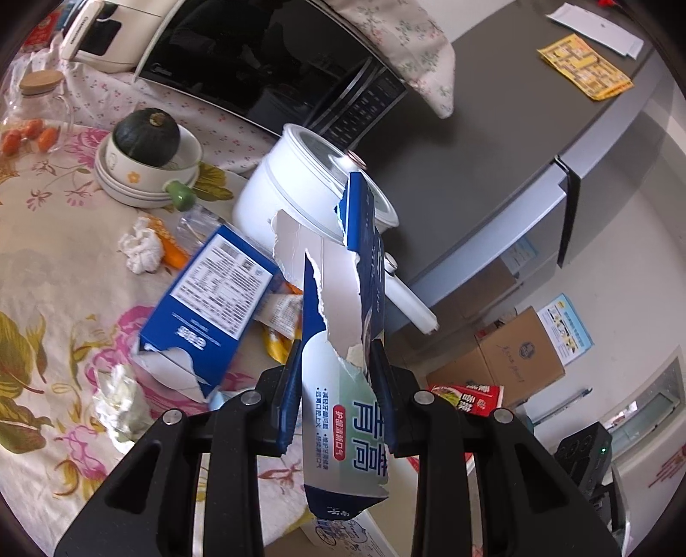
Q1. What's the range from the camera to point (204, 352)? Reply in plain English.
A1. Depth: 21.8 centimeters.

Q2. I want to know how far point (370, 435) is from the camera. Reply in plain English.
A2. It's about 7.9 centimeters away.

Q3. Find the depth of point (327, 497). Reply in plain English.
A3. Approximately 6.8 centimeters.

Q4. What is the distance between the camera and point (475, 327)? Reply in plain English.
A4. Its depth is about 105.9 centimeters.

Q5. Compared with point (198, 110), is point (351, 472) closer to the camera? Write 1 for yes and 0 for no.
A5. 1

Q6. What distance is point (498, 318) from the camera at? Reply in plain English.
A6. It's roughly 113.2 centimeters from the lens.

